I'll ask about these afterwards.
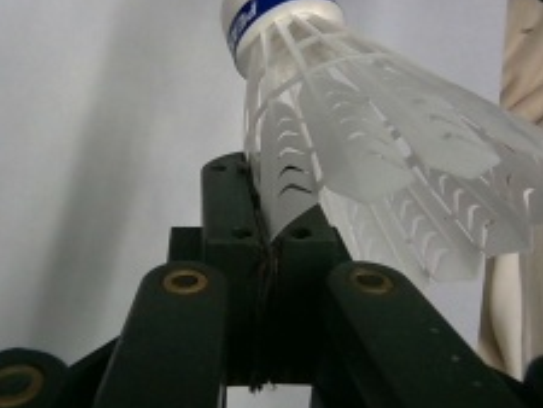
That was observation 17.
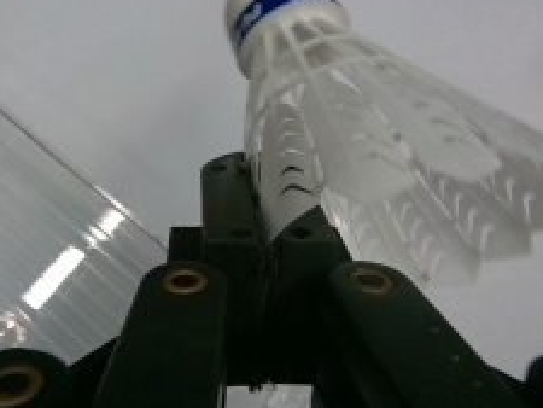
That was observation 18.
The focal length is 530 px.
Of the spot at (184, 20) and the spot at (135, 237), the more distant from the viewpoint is the spot at (184, 20).
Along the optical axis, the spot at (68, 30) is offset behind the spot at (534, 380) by 0.261 m.
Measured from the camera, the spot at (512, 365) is 0.286 m away.
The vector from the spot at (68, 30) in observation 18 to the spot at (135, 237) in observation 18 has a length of 0.151 m.
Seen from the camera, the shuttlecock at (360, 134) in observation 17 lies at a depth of 0.090 m.
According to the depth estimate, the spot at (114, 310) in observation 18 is 0.268 m from the camera.
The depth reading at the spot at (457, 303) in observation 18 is 0.294 m.
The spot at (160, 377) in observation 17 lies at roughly 0.056 m from the camera.
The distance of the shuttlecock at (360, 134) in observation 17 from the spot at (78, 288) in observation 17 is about 0.149 m.
